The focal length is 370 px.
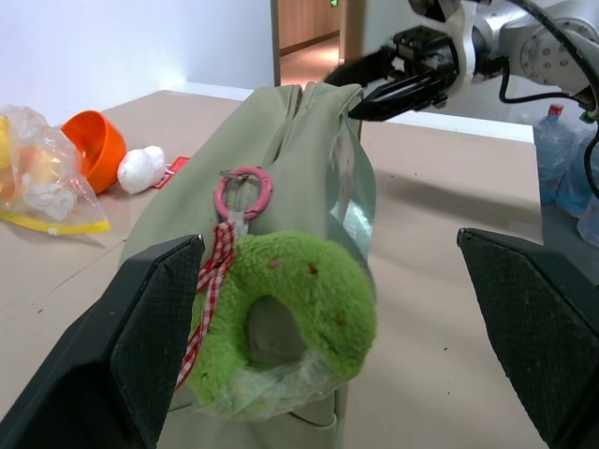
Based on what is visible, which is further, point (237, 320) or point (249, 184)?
point (249, 184)

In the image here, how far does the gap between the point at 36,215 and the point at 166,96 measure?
519 mm

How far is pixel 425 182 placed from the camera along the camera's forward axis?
459 millimetres

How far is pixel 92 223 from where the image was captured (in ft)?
1.17

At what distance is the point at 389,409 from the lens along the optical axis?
0.22 m

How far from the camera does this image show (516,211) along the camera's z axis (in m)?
0.40

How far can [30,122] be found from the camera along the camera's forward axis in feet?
1.28

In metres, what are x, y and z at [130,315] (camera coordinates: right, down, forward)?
(-0.029, 0.016, 0.062)

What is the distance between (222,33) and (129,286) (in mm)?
1046

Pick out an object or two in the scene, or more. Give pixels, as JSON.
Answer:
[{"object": "green plush keychain", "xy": [281, 327]}]

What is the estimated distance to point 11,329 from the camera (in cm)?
28.2

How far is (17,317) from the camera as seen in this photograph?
0.960 ft

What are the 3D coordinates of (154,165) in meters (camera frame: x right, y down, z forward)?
(-0.173, -0.069, 0.440)

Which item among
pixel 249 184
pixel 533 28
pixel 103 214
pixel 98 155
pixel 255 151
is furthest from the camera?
pixel 98 155

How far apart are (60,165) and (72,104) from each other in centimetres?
40.1

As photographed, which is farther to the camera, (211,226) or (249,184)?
(249,184)

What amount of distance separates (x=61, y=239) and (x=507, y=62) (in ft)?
1.51

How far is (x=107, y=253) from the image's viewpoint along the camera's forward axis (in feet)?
1.18
